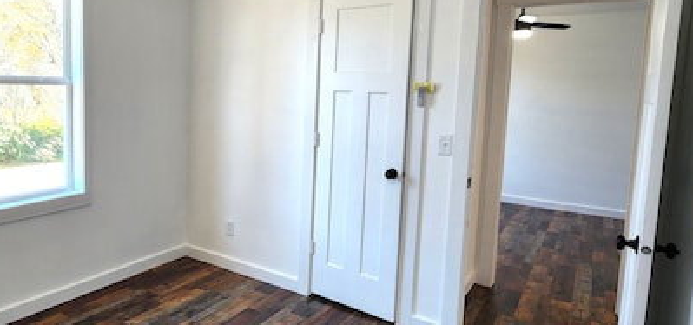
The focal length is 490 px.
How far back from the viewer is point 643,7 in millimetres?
5759

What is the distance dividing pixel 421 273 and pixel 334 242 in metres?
0.60

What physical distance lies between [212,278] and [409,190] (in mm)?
1622

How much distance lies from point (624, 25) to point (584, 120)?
3.78 ft

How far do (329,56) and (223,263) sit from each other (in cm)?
182

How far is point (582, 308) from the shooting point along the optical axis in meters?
3.63

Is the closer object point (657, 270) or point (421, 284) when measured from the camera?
point (657, 270)

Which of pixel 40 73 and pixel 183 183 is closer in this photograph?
pixel 40 73

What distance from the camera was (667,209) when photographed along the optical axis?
2.44m

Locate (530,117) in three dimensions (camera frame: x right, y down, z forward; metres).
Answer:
(2.31, -0.59, 6.76)

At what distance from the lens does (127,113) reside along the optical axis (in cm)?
323

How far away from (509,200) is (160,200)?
482 centimetres

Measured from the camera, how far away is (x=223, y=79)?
3609 millimetres

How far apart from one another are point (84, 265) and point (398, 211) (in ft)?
6.83

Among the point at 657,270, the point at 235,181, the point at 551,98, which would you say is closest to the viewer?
the point at 657,270

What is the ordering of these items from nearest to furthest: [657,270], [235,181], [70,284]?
[657,270] → [70,284] → [235,181]

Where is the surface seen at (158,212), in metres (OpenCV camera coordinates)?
(-1.45, 0.39, 3.63)

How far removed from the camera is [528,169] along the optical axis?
22.4ft

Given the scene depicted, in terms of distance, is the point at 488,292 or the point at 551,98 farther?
the point at 551,98

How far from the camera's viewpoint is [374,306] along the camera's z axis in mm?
3205

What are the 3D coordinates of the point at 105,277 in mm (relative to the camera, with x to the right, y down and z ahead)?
(-1675, 798, 3230)

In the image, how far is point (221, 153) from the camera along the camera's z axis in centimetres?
371

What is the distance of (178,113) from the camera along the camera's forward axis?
145 inches
